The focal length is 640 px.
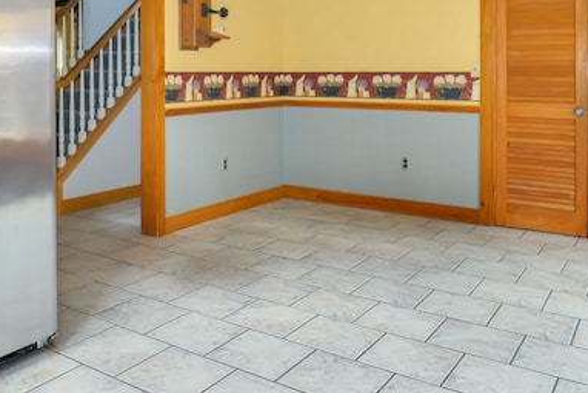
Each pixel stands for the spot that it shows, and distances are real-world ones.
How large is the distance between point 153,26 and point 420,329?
2956mm

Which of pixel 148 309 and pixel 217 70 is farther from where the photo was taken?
pixel 217 70

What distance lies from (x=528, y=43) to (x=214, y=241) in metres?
2.89

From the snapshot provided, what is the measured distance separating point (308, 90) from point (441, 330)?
3550mm

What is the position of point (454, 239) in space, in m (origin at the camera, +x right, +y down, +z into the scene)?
(1.19, 0.32, 5.01)

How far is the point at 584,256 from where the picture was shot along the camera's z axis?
4623 millimetres

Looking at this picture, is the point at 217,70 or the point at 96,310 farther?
the point at 217,70

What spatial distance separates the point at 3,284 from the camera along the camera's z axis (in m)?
2.48

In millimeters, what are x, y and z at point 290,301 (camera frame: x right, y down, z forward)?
(-28, 570, 3555)

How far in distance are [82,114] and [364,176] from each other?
2.75 meters

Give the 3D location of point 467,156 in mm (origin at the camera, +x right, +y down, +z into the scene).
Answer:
(1438, -344, 5565)

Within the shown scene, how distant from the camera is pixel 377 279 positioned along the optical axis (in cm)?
397

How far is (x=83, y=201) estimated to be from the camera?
230 inches

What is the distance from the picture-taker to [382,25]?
5.78m

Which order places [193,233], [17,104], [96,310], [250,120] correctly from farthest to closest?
[250,120] → [193,233] → [96,310] → [17,104]

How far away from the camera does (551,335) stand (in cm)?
324

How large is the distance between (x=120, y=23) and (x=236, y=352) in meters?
4.32

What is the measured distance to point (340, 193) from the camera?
622 centimetres

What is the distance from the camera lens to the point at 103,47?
20.0ft

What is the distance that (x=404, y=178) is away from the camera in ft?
19.3

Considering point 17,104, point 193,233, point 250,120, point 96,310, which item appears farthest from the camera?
point 250,120

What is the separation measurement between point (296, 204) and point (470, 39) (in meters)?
2.15

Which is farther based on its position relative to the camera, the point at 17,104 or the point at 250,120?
the point at 250,120
